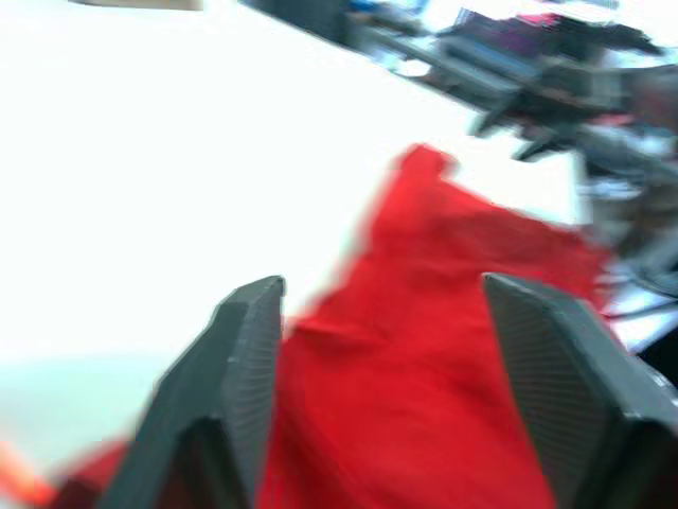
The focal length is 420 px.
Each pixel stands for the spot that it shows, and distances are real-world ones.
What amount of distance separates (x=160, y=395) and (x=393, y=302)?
0.210m

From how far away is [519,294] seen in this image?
0.081 meters

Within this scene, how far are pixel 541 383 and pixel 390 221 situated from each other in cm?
26.5

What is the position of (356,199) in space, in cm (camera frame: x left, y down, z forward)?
(-1.4, -4.6, 35.6)

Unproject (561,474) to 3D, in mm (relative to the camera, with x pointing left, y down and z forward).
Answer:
(-36, 36, 66)

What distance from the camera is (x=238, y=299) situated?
78mm

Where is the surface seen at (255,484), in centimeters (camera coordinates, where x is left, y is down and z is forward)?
(1.4, 3.8, 6.8)

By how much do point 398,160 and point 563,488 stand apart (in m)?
0.393

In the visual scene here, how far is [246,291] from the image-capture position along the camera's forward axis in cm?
8.4

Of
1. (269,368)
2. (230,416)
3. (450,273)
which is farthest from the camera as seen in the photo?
(450,273)

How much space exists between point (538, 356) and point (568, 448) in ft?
0.049

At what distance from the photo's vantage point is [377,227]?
1.064ft

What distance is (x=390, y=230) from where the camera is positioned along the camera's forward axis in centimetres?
32.2

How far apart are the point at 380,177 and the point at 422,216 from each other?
0.247 feet

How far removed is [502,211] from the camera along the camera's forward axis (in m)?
0.336

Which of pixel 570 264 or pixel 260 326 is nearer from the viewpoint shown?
pixel 260 326

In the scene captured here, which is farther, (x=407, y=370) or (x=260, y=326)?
(x=407, y=370)

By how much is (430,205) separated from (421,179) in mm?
43

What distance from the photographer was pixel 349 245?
30.3 centimetres

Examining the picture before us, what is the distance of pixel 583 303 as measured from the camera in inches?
2.90

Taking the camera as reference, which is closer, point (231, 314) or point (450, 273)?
point (231, 314)

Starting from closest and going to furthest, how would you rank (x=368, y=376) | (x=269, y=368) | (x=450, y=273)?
(x=269, y=368) → (x=368, y=376) → (x=450, y=273)

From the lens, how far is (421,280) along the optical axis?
0.287 m
